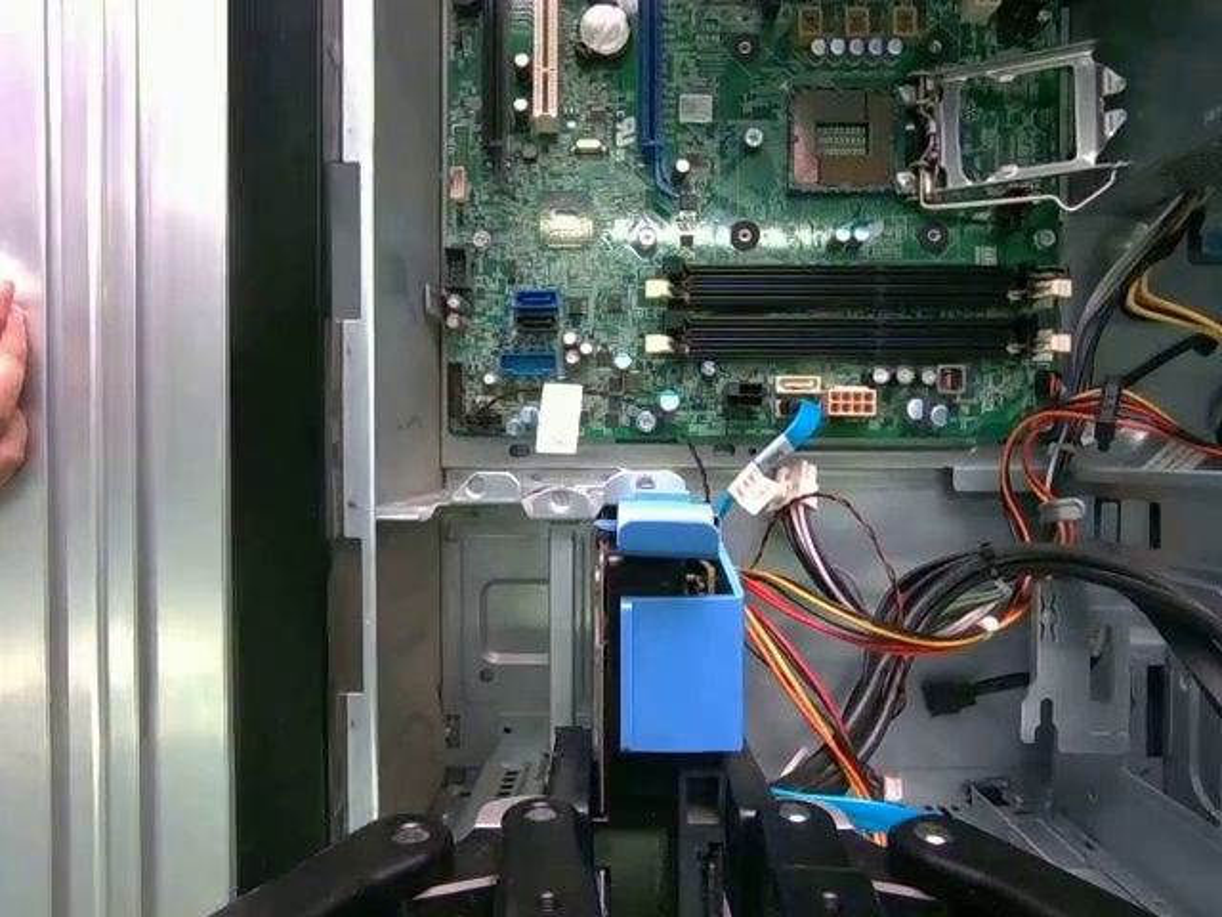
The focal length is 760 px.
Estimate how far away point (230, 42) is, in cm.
14.6
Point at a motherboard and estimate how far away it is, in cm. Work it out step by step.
Pixel: (694, 237)
Opposite edges: (447, 222), (1058, 222)
Apparent size = 1058 - 447 = 611 px
Actual size ≈ 24.2 cm
Distance from the camera = focal length * actual size / apparent size = 760 * 24.2 / 611 = 30.1 cm
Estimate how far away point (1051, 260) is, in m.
0.29
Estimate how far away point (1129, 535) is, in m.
0.26
